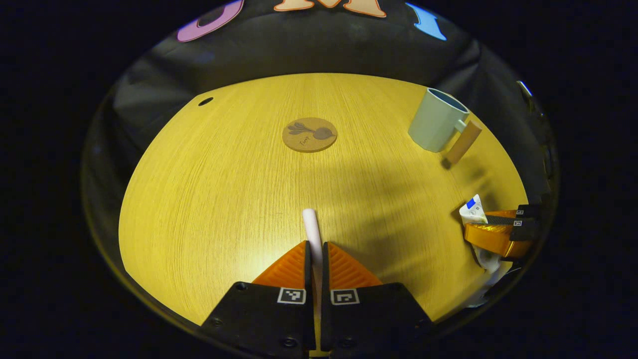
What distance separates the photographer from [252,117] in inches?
9.75

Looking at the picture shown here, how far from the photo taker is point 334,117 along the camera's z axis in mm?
244

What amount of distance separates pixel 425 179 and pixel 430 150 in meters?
0.068

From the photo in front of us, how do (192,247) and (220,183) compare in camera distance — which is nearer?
(192,247)

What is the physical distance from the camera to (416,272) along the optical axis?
4.50 inches

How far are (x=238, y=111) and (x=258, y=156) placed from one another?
0.569ft

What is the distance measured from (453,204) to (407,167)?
0.089 m

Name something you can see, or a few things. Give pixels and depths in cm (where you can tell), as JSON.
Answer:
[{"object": "round cork coaster", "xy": [309, 134], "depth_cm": 20.7}, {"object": "pale pink toothbrush", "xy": [311, 227], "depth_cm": 14.1}, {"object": "wooden desktop", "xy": [224, 189], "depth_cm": 16.6}, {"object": "cup", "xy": [434, 126]}]

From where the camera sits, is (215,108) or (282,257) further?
(215,108)

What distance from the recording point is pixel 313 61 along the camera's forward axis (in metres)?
0.387

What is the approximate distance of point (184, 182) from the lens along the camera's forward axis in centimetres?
17.4

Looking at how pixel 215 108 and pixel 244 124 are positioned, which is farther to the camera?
pixel 215 108

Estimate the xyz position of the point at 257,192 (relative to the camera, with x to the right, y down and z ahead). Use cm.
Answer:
(-6.6, 1.3, 16.4)

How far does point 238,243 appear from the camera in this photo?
0.438 feet

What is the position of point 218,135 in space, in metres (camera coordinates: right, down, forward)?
(-0.175, -0.091, 0.227)

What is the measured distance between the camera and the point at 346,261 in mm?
106

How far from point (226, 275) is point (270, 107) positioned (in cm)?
30.9

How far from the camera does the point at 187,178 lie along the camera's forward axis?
0.580ft
